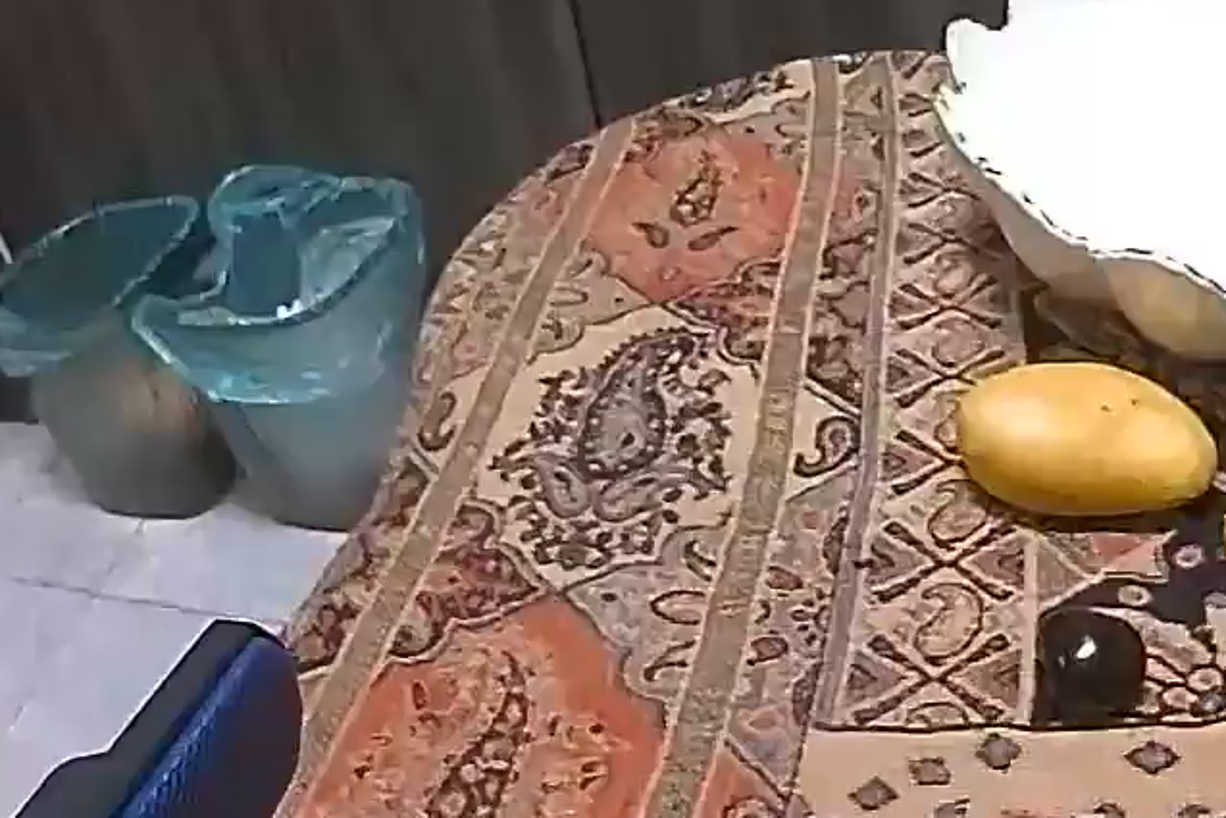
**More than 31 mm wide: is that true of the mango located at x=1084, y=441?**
Yes.

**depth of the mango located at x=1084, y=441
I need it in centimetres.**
~32.7 cm.

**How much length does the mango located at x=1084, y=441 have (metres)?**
~0.075 m.

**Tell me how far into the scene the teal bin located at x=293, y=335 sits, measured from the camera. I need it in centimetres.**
~96.8 cm.

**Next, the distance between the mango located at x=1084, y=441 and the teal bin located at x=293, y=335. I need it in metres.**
~0.823 m.

